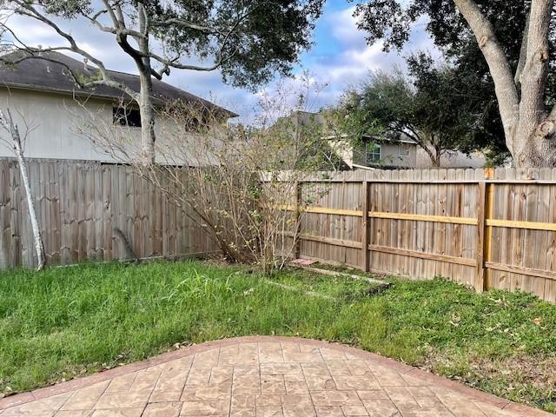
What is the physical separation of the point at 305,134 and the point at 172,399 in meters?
4.95

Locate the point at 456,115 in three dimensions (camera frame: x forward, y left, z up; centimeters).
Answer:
(1447, -626, 324)

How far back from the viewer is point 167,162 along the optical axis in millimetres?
7145

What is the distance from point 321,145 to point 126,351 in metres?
4.89

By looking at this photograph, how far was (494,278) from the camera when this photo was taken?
5.23 metres

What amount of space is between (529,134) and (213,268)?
17.2 ft

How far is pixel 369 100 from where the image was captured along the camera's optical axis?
19.3 m

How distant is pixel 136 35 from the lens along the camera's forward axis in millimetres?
9961

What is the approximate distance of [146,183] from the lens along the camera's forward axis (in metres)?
7.20

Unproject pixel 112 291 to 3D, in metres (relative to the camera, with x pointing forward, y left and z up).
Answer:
(4.84, 1.94, -0.97)

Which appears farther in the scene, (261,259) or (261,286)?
(261,259)

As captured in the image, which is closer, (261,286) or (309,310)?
(309,310)

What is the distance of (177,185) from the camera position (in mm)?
7250

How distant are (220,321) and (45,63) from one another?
44.7ft

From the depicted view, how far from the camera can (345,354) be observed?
11.8 feet

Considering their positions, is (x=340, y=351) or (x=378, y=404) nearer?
(x=378, y=404)

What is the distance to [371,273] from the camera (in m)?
6.66

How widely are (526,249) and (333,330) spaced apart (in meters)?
2.68

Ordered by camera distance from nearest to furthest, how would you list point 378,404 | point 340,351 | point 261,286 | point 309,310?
point 378,404 < point 340,351 < point 309,310 < point 261,286

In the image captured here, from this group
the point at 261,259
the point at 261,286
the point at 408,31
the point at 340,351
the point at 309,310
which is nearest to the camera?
the point at 340,351

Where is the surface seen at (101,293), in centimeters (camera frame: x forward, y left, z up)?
(473, 203, -97)

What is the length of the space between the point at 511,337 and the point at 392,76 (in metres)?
17.3

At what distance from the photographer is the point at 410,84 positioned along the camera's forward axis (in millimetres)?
17781
